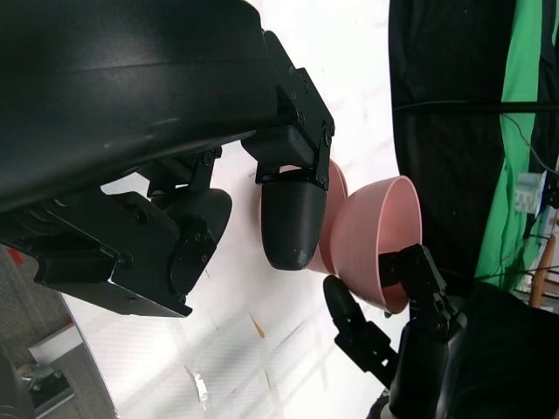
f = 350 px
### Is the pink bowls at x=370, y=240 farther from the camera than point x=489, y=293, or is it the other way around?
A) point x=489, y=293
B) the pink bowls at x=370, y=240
A

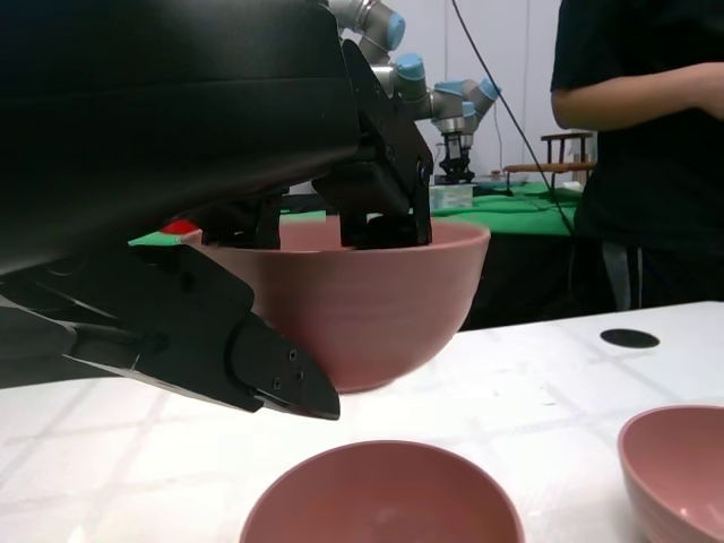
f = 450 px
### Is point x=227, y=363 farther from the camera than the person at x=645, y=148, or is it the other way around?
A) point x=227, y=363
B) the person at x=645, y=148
B

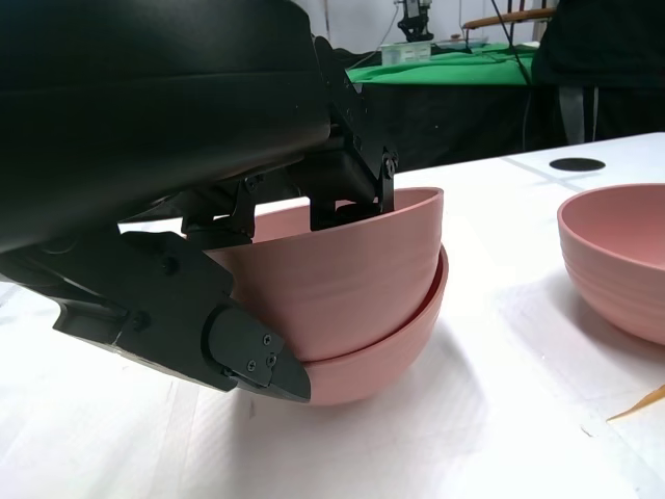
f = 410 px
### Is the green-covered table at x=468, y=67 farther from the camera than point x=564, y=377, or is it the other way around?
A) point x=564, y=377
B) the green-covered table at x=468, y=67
B

